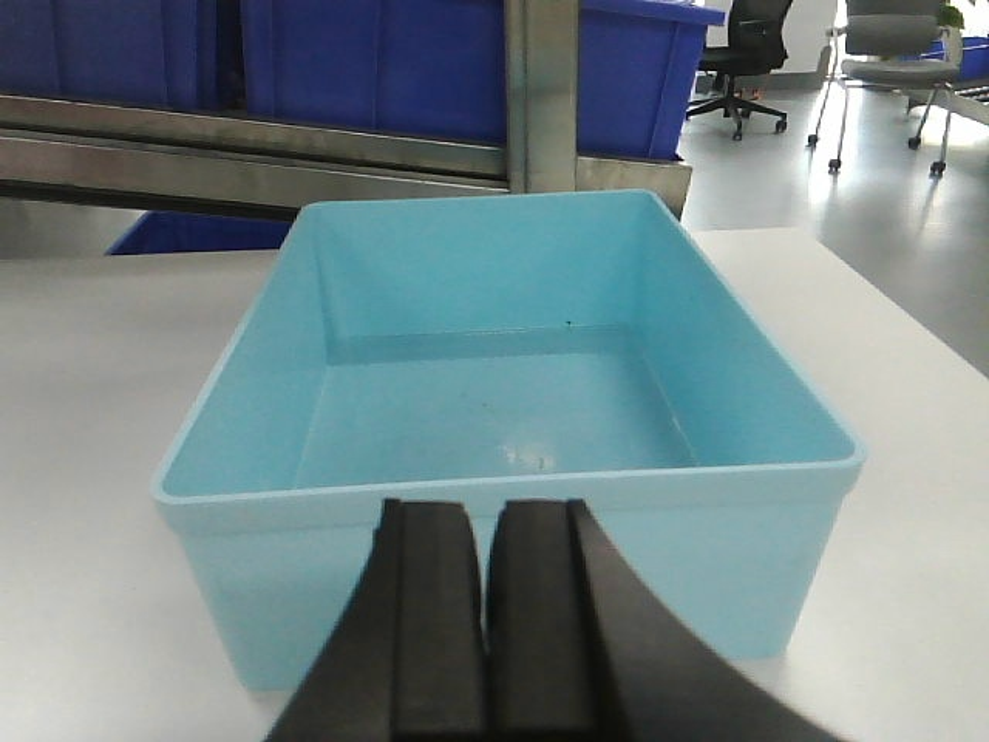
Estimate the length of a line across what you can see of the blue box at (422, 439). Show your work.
Actual size ≈ 24.5 cm
Edges: (167, 458), (829, 409)
Size in pixels = √((829 − 167)² + (458 − 409)²) = 664 px
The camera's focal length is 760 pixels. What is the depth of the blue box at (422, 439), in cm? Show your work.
Depth = focal length × actual size ÷ size in pixels = 760 × 24.5 ÷ 664 = 28.0 cm
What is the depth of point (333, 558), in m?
0.27
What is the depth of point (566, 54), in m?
0.66
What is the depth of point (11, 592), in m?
0.36
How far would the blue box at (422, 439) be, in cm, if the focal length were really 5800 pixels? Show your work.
Depth = focal length × actual size ÷ size in pixels = 5800 × 24.5 ÷ 664 = 214.0 cm
